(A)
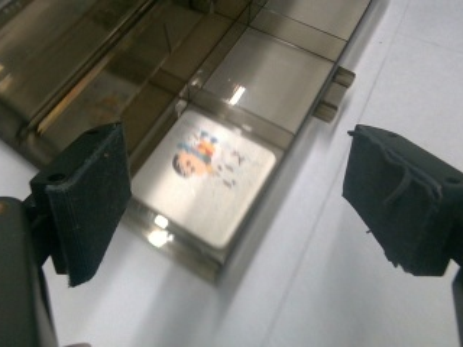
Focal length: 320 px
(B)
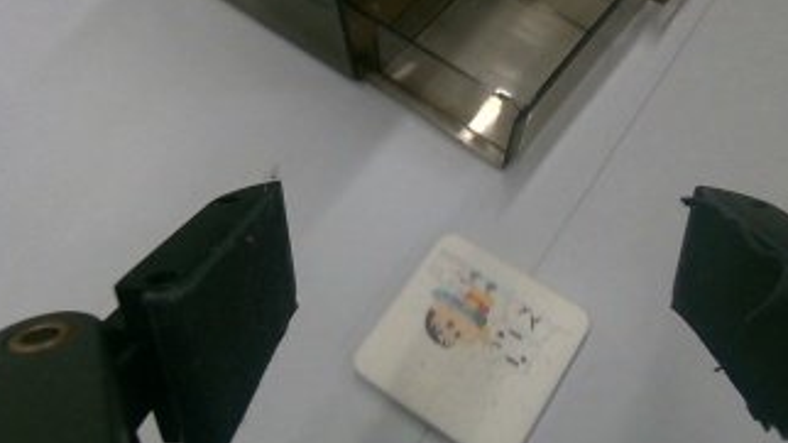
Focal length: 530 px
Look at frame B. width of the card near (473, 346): 2.3 inches
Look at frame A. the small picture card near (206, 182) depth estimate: 6.6 inches
